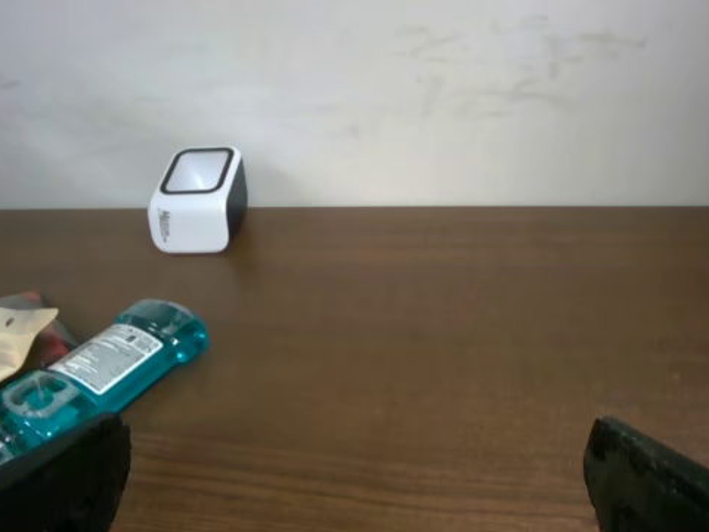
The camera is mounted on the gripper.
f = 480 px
1. The spot at pixel <585, 101> is how far from the camera in inches? Number only.
21.2
2. Estimate the distance from the camera to the spot at pixel <696, 118>. I need it in inches. Number only.
20.9
3. Please determine whether the spot at pixel <414, 457> is closer to the camera than the spot at pixel <328, 147>.
yes
4. How far into the scene is the spot at pixel <646, 22>, counting from the camera in inches? Number only.
19.3
5. Which one is farther, camera-wise: the spot at pixel <374, 407> or the spot at pixel <8, 470>?
spot at pixel <374, 407>
